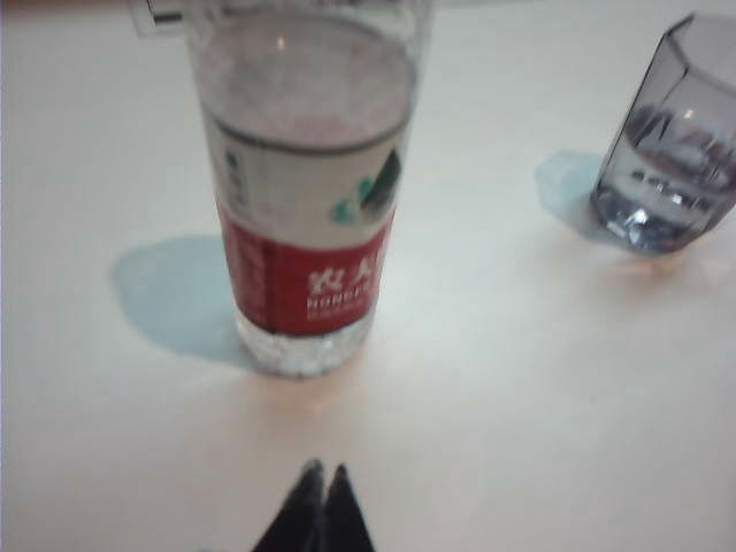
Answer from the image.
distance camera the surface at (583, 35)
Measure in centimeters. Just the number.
45.7
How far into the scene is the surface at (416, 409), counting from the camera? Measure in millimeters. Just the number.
234
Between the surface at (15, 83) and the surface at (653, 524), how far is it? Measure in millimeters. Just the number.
428
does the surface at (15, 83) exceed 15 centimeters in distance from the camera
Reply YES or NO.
YES
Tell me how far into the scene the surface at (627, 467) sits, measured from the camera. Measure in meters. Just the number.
0.231
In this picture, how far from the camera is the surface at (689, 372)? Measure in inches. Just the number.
10.4
